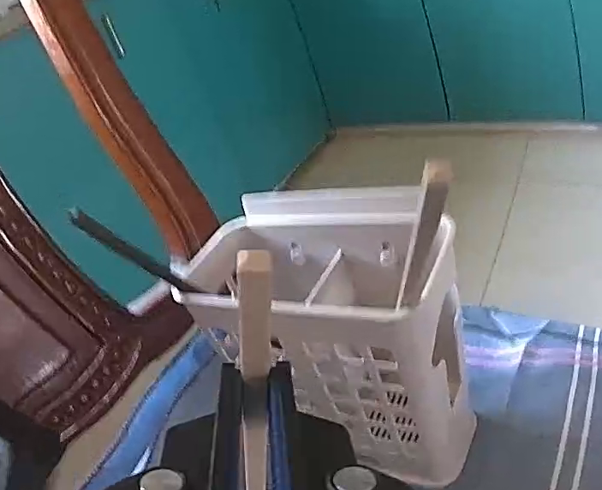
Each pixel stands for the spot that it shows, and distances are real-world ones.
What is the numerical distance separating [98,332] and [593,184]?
1198mm

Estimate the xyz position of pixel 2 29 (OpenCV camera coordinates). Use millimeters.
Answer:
(-527, -388, 777)

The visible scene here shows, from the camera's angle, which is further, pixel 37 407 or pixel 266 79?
pixel 266 79

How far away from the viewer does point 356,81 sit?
1.59 meters

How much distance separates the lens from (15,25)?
0.80m

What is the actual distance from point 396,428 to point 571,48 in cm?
130.5

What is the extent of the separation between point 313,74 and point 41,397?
1493 mm

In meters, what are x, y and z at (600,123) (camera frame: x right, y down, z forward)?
(0.855, -0.338, 1.296)

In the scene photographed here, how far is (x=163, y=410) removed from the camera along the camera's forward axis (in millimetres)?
382

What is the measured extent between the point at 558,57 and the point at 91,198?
1.22 metres

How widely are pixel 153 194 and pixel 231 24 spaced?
106.0 cm

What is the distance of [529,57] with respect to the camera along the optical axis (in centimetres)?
128.1

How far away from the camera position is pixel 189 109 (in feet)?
3.94

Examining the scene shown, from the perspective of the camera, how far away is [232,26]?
4.272 ft

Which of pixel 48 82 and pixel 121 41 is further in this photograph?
pixel 121 41

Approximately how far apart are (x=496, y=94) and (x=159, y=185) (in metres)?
1.28

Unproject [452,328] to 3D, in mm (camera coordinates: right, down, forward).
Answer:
(78, 42, 260)

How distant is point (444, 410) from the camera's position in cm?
25.8

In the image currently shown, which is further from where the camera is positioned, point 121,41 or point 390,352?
point 121,41

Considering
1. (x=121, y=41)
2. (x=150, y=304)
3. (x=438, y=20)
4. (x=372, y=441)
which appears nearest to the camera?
(x=372, y=441)

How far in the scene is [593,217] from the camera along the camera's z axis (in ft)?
3.48

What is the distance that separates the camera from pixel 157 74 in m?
1.11

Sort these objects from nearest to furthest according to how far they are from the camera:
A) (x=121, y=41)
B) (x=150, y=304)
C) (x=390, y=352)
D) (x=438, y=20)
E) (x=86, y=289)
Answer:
1. (x=390, y=352)
2. (x=86, y=289)
3. (x=150, y=304)
4. (x=121, y=41)
5. (x=438, y=20)
